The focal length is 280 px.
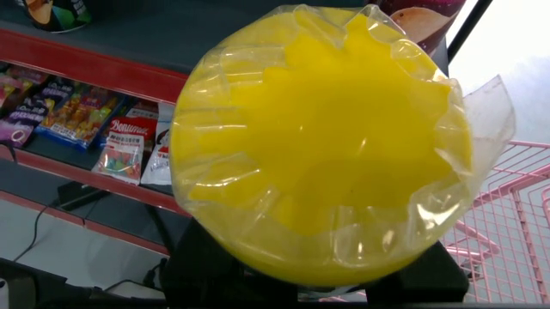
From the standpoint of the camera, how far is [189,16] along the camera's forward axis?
0.361 meters

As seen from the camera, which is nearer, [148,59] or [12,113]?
[148,59]

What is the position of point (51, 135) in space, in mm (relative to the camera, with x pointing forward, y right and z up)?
(721, -571, 51)

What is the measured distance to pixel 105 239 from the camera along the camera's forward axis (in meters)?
1.083

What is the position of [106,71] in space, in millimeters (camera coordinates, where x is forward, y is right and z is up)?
(323, -192, 96)

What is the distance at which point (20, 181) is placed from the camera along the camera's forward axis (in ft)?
3.606

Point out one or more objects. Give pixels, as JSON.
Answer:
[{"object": "pink cart", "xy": [516, 223]}]

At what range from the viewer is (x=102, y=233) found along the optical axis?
107.2 centimetres

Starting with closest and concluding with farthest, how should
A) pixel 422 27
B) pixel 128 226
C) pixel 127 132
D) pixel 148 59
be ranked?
pixel 422 27 < pixel 148 59 < pixel 127 132 < pixel 128 226

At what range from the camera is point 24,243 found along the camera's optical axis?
1.070 m

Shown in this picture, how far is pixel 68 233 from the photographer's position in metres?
1.091

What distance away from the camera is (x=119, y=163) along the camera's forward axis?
0.695 m

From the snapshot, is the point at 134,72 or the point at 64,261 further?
the point at 64,261

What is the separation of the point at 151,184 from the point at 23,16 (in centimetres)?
41.9

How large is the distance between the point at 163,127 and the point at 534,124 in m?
2.022

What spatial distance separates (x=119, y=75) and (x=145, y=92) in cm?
3.6

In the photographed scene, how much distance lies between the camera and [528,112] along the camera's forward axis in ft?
5.473

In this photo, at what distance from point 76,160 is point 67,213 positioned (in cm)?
48.8
